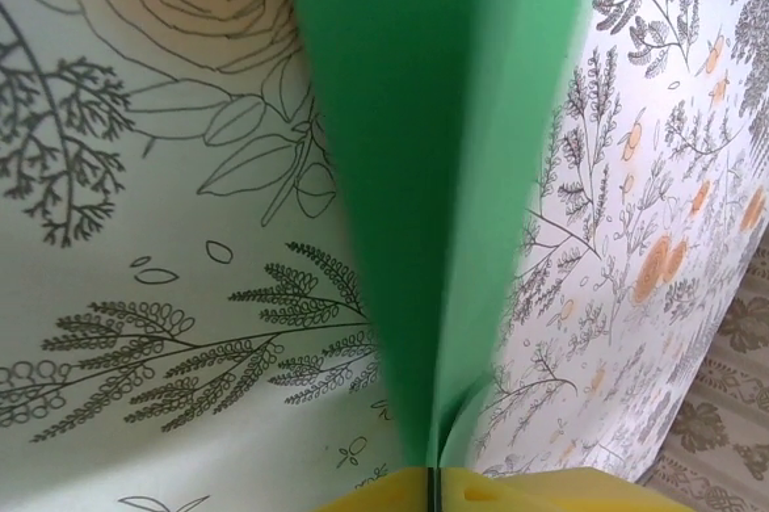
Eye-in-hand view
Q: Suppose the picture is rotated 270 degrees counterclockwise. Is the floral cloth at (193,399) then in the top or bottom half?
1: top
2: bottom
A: 1: top
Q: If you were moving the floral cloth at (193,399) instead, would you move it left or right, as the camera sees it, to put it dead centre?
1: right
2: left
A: 1: right
